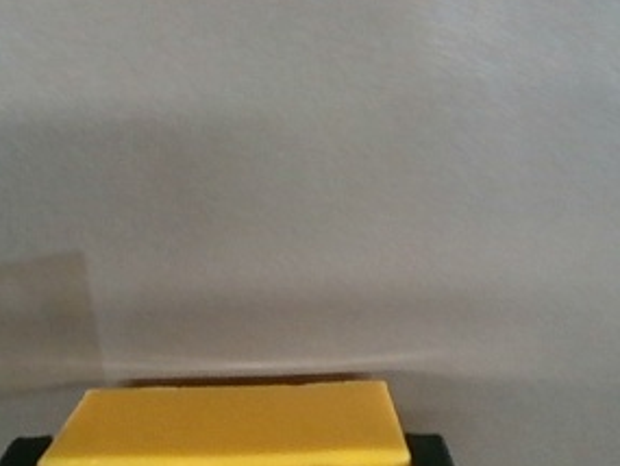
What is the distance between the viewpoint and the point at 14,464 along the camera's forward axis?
5.83 inches

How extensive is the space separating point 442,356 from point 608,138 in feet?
0.20

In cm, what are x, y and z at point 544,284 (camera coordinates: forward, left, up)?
(18.9, -5.2, -1.1)

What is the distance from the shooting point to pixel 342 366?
18.9cm

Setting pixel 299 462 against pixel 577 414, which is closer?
pixel 299 462

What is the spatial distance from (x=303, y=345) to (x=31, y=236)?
64 mm

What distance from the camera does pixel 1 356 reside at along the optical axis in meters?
0.18

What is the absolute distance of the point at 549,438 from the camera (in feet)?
0.64

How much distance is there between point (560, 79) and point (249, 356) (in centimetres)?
9.1

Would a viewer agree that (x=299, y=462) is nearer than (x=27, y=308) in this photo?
Yes

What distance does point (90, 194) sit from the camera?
18.1 centimetres

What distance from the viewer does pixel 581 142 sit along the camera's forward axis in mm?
185

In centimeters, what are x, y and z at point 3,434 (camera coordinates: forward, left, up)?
(18.7, 6.7, -4.4)

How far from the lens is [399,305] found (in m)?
0.19

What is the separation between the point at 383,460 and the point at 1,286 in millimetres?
92

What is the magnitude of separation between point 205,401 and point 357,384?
0.101ft

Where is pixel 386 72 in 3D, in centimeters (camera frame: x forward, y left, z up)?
(18.1, -1.6, 3.5)

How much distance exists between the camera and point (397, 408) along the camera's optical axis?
191mm

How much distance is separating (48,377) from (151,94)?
6.6 centimetres

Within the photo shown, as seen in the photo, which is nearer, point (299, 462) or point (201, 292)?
point (299, 462)

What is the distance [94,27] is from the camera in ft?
0.58
